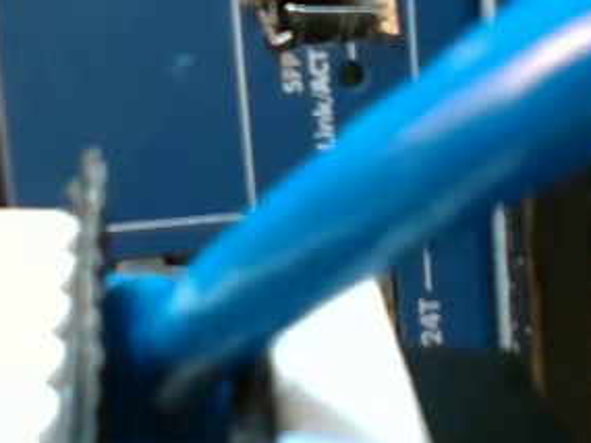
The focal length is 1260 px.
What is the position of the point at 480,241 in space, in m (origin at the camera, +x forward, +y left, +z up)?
(0.120, -0.017, -0.002)

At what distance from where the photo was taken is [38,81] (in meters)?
0.12

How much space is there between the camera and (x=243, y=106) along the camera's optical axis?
117 millimetres

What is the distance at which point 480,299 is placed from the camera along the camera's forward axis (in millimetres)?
121

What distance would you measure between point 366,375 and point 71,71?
4.4 centimetres

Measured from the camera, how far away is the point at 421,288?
0.393ft

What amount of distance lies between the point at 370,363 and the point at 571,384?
0.097 ft

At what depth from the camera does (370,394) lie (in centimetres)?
8.7

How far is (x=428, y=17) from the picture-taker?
11.7cm

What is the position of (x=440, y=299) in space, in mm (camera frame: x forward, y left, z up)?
(120, -14, -7)

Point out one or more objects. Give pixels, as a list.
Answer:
- cable (521,73)

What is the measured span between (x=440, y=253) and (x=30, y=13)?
0.144 feet

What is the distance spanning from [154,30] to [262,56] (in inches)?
0.40

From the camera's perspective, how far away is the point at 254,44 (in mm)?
116

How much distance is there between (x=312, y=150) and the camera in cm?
11.8
